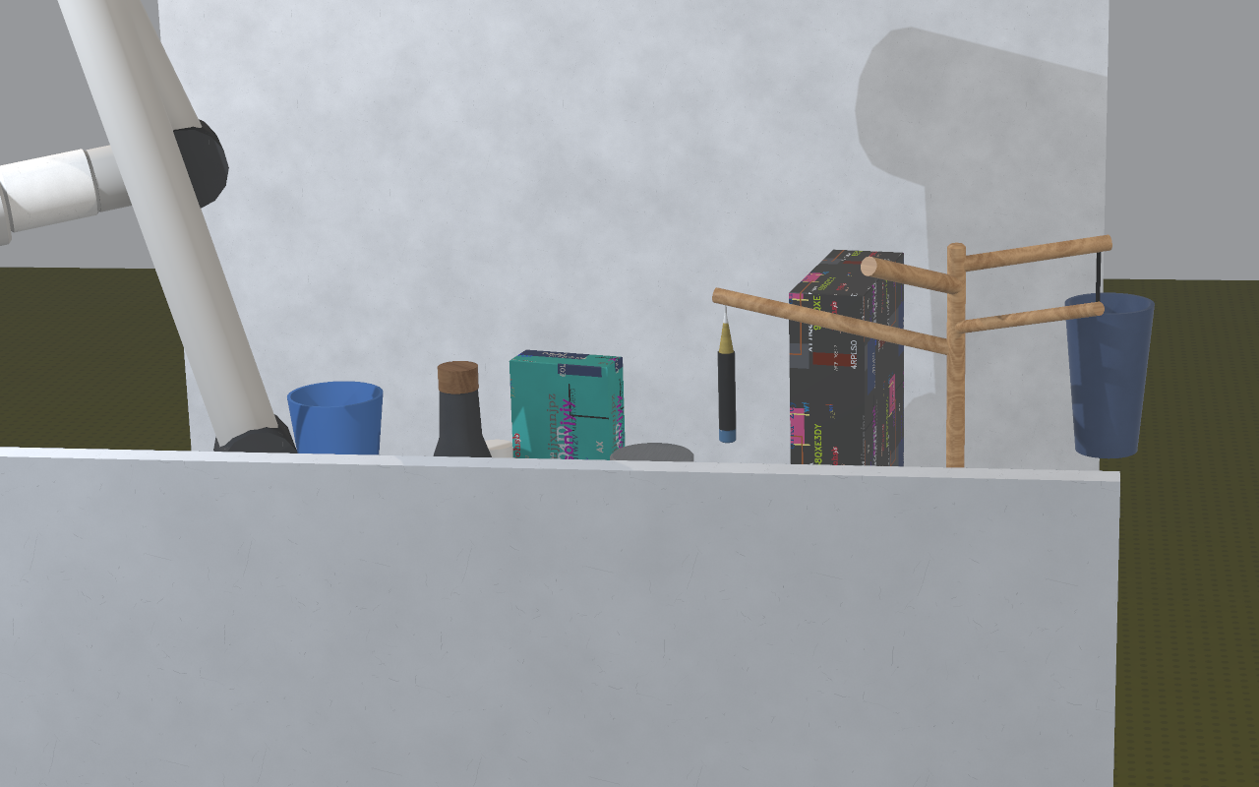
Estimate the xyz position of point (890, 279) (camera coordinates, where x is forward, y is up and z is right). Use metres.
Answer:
(1.909, 0.079, 0.183)

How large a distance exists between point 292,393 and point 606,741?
0.783 metres

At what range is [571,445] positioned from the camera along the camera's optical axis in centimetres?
231.0

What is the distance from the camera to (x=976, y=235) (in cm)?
263.7

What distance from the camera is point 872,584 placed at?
1649mm

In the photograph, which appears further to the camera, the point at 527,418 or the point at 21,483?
the point at 527,418

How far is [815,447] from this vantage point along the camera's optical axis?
7.537 ft

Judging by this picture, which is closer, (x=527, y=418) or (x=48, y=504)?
(x=48, y=504)

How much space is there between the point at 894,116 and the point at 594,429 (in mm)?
520

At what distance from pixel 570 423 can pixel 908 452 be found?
0.520 meters

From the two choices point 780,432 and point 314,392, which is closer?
point 314,392

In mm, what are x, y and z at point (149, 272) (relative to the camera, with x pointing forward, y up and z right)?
(7020, 313, -1234)

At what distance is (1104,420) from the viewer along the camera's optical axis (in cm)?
203.1

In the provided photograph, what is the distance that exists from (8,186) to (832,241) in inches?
36.31

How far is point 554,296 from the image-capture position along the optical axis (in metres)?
2.721

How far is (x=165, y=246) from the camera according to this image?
2035 mm

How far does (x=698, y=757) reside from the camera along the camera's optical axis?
1.699 meters

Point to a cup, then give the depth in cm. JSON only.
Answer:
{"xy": [1109, 373], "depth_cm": 201.7}
